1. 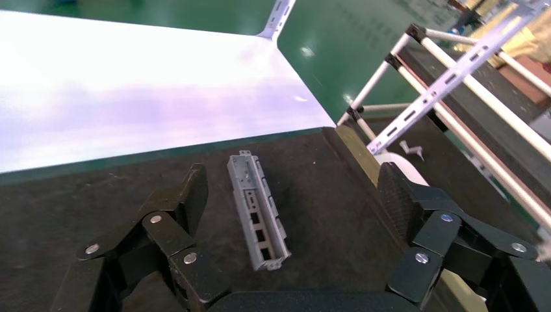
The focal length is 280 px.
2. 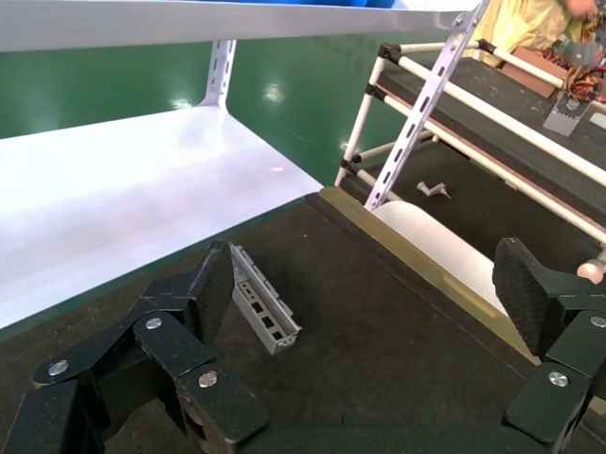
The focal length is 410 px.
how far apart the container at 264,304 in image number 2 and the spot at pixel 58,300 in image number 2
268 millimeters
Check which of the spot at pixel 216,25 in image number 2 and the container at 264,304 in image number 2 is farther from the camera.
the container at 264,304 in image number 2
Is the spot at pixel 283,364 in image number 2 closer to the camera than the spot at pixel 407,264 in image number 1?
no
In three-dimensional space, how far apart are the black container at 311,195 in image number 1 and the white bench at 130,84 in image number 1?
392 millimeters
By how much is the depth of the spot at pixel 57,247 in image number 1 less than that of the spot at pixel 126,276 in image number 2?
211 millimeters
